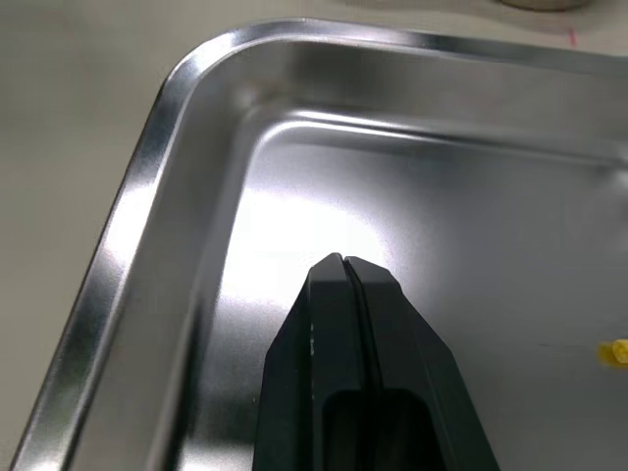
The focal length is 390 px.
The camera sees the surface at (x=359, y=48) at a depth of 13.1 cm.
The distance between the lens and the surface at (x=543, y=29) is 17.2 cm.
Along the camera's viewing axis, the surface at (x=42, y=430) is 8.5 cm out.
Along the camera's viewing axis, the surface at (x=450, y=102) is 14.0 cm out.
